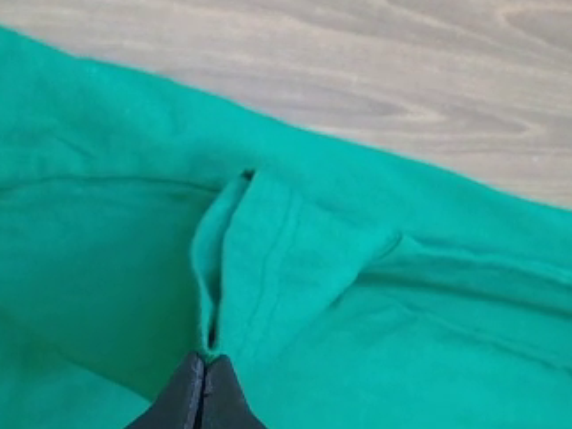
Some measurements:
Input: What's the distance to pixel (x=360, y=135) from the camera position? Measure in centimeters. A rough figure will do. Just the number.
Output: 39
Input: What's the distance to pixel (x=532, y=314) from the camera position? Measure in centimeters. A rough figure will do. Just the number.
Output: 44
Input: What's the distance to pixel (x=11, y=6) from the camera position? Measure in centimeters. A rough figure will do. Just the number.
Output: 29
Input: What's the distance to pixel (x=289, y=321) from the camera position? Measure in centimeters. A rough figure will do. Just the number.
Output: 30
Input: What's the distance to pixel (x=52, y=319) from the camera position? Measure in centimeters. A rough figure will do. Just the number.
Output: 27
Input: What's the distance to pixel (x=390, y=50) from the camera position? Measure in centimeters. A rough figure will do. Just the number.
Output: 41
